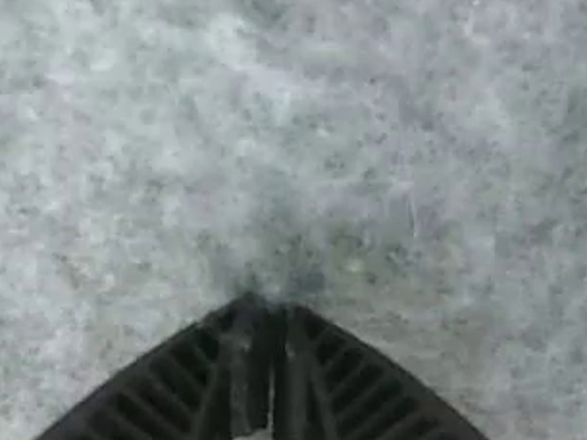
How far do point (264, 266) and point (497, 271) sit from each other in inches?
1.25

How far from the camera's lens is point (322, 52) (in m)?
0.107

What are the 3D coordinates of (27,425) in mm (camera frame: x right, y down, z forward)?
(-37, 28, 124)

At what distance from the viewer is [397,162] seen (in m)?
0.112

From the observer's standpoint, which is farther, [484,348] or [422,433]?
[484,348]

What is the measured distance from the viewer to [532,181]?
11.3 cm

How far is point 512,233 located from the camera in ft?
0.380

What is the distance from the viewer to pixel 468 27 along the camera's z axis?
0.351 ft

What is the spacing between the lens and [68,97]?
10.9cm

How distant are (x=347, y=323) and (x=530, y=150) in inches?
1.34

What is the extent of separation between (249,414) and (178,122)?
0.122 ft

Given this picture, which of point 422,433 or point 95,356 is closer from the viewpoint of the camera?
point 422,433

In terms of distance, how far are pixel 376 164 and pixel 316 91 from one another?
12mm

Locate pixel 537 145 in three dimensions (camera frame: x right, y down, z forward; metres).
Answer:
(0.032, -0.010, 0.112)

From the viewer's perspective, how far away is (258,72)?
4.24 inches

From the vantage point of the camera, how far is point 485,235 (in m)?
0.116

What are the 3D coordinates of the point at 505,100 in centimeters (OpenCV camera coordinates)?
(2.7, -1.5, 11.0)

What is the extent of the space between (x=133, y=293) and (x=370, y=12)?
48mm

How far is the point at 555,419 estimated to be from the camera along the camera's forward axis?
0.413ft

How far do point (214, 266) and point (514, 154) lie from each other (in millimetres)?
42

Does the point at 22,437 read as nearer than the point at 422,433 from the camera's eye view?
No
